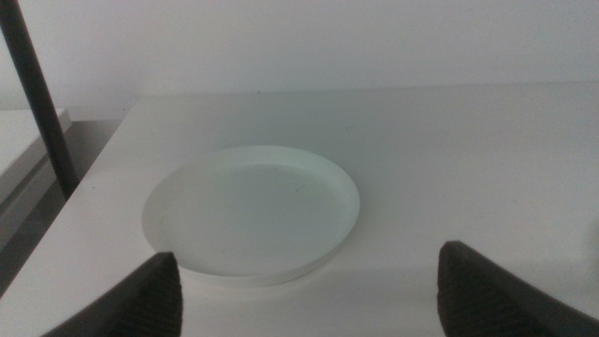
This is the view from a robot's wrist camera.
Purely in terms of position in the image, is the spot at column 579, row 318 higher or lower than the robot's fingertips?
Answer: Lower
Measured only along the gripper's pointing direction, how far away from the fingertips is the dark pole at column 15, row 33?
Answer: 306 millimetres
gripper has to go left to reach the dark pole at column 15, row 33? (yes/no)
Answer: Yes
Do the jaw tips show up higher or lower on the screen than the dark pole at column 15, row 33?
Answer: Lower
